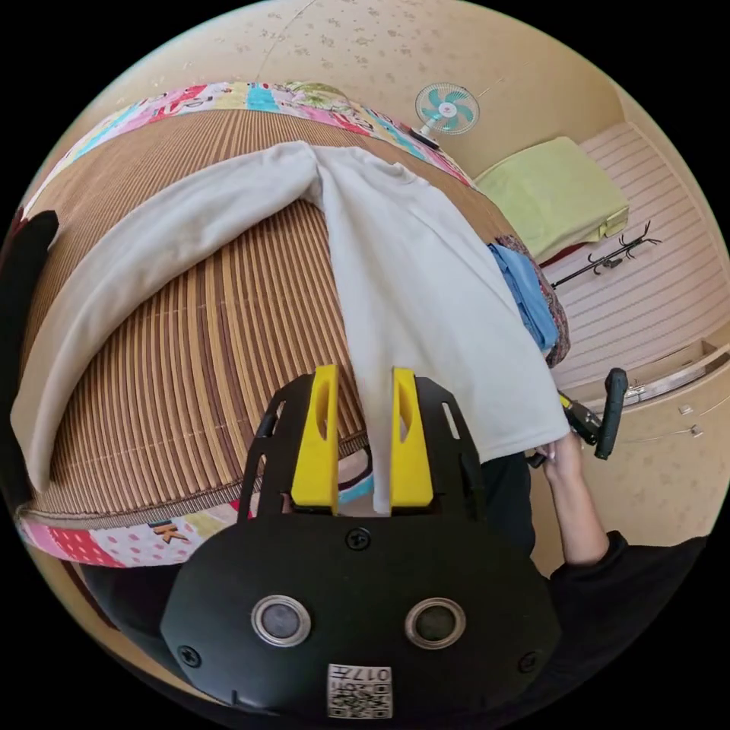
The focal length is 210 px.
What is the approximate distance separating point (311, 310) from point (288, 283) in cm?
3.6

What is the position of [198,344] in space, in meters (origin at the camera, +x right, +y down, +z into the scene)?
(-0.134, -0.021, 0.136)

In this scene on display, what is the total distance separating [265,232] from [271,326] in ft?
0.381

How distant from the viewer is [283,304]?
17.7cm

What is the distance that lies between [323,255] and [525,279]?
1.874 feet

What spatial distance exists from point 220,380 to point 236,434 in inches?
1.65

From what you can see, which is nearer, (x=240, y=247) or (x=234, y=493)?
(x=234, y=493)

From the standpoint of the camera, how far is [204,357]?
0.136 m

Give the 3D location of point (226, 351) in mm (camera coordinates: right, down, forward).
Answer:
(-111, -15, 146)

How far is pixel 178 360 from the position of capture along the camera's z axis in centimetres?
12.5

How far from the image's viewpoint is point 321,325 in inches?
7.39

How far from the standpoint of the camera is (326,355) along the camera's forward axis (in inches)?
7.10

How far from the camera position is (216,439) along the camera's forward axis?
12.7 centimetres

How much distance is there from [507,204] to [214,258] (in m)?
2.013

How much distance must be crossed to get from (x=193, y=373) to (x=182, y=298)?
0.069 metres

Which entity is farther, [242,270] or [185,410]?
[242,270]

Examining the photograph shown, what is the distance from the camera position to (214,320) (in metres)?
0.146

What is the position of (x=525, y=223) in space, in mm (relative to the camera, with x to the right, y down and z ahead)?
(1208, -1140, 1155)

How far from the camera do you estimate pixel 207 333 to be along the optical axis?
14.2cm

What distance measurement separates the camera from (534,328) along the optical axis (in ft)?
1.451
